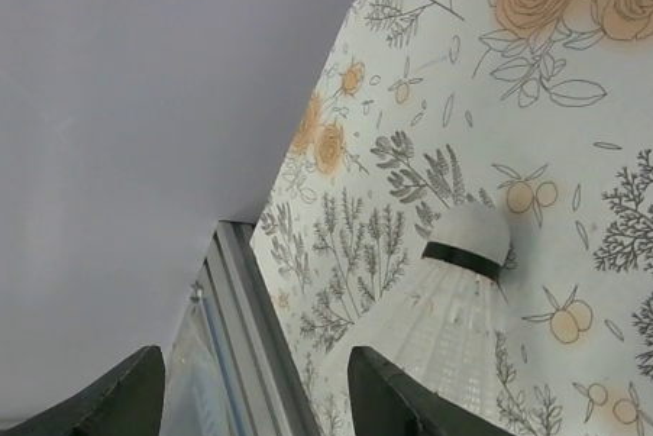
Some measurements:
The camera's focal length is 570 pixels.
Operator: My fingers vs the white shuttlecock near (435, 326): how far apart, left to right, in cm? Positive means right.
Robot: 5.8
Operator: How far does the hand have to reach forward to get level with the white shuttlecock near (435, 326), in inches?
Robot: 1.0
